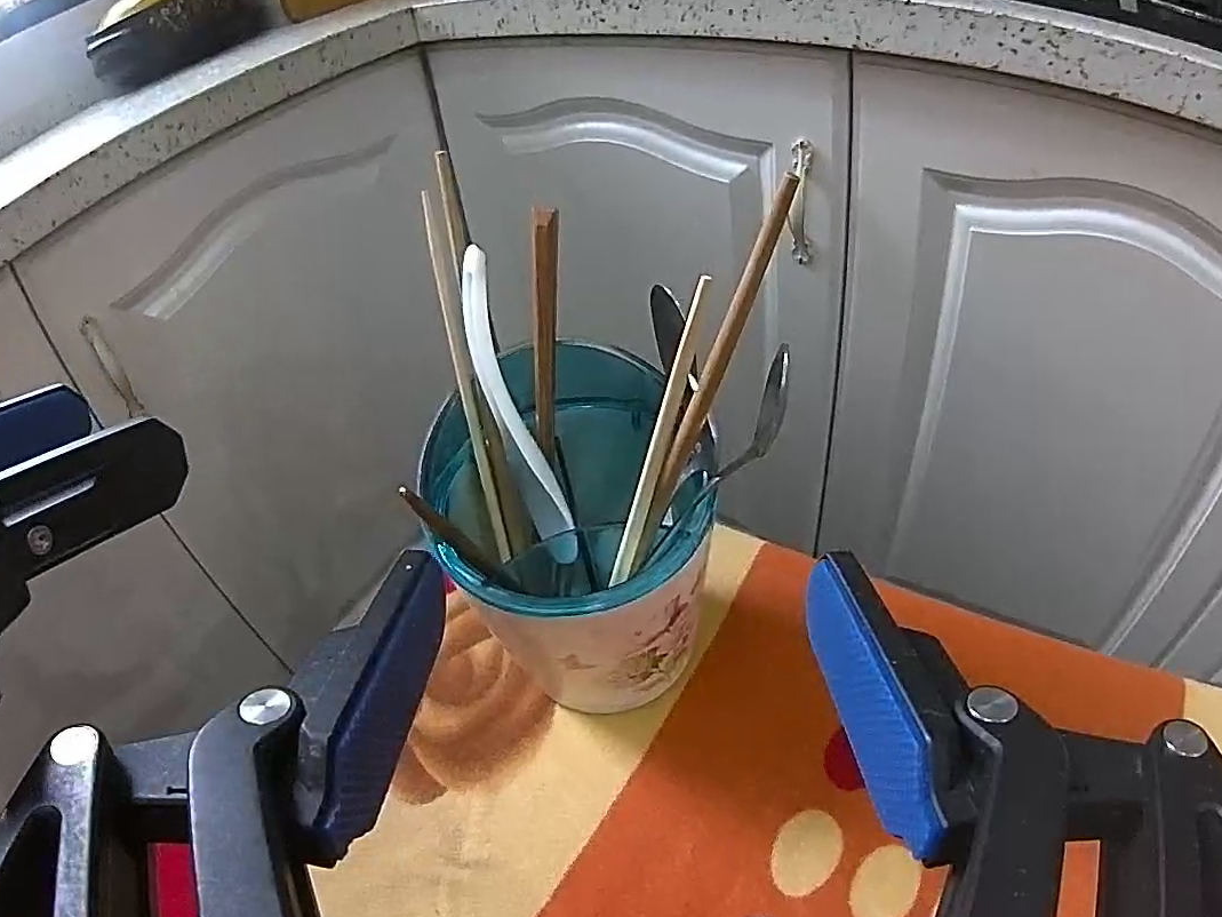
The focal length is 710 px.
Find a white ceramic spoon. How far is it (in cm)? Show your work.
Position in the image: (529, 464)
Edge pixels: (463, 262), (563, 564)
Span in pixels = sqrt((563 - 463)^2 + (564 - 262)^2) = 318 px
Physical span ≈ 13.3 cm
Distance = focal length * physical span / span in pixels = 710 * 13.3 / 318 = 29.7 cm
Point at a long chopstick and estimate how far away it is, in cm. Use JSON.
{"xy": [651, 501], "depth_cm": 26.4}
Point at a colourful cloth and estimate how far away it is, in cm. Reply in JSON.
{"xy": [681, 877], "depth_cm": 25.0}
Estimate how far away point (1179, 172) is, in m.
0.35
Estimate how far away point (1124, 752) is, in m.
0.07
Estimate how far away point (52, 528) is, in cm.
8.6
